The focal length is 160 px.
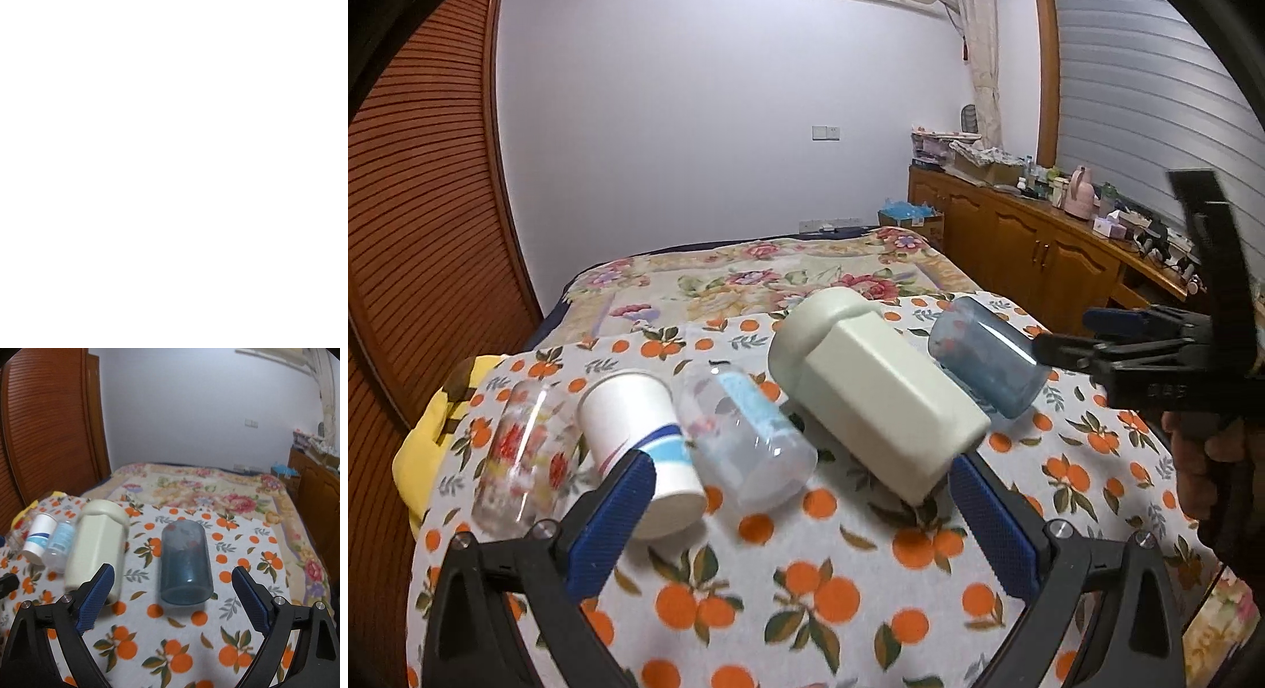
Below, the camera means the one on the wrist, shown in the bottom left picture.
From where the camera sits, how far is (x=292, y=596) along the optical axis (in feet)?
1.291

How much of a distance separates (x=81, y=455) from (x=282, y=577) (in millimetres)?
1341

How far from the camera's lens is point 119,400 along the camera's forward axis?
5.618 feet

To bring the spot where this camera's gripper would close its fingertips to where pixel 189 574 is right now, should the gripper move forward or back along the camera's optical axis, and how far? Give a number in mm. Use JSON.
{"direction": "forward", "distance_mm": 33}

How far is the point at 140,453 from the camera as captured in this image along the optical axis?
2167 mm

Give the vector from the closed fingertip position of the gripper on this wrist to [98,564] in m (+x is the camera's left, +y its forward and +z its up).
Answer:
(0.084, 0.035, -0.012)

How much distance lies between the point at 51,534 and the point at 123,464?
7.649 ft

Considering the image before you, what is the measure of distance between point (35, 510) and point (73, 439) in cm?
80.3

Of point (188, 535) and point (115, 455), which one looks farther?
point (115, 455)

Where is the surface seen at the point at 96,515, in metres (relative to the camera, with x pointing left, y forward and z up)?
(0.102, 0.209, 0.005)

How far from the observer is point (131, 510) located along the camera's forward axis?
0.361 meters

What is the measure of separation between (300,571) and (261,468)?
178.5 centimetres

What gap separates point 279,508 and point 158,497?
73.2 cm

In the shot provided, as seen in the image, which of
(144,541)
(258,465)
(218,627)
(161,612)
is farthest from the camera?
(258,465)

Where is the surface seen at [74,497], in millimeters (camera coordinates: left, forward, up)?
(291, 425, 63)

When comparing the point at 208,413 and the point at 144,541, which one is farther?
the point at 208,413

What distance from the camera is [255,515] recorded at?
0.778 metres

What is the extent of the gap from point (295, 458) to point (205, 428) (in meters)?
1.206

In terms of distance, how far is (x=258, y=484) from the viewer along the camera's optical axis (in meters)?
1.053

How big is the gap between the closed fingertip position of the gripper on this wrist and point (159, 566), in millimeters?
118

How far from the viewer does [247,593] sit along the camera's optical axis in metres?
0.082

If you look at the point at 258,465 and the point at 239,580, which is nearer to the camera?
the point at 239,580

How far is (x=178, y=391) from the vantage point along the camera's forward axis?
1.516 metres

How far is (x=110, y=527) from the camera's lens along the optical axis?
0.206m

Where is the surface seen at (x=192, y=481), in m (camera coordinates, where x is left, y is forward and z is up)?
(-0.159, 1.110, 0.260)

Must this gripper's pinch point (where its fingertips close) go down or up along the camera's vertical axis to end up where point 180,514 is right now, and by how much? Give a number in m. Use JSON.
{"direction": "up", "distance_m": 0.046}

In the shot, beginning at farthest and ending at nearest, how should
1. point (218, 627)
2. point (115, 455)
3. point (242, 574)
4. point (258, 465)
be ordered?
point (115, 455)
point (258, 465)
point (218, 627)
point (242, 574)
